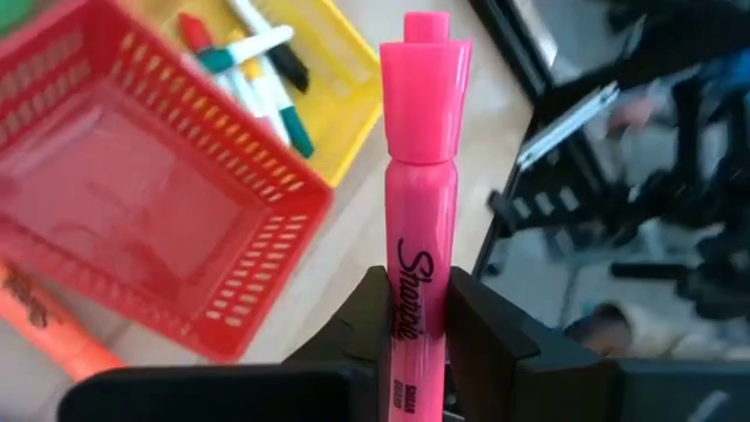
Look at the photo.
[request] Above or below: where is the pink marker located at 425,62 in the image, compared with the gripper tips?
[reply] Above.
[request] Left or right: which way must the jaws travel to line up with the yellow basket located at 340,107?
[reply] Left.
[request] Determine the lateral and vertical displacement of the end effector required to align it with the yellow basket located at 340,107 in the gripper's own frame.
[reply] 0.042 m left / 0.032 m up.
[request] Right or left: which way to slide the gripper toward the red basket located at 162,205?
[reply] Left.
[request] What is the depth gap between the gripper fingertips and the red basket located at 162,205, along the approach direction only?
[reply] 0.111 m.
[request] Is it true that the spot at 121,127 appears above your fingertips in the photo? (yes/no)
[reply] Yes.
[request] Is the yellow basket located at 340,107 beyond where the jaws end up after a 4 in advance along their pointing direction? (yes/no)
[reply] Yes.
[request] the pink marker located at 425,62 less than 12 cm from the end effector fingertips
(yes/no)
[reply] Yes.
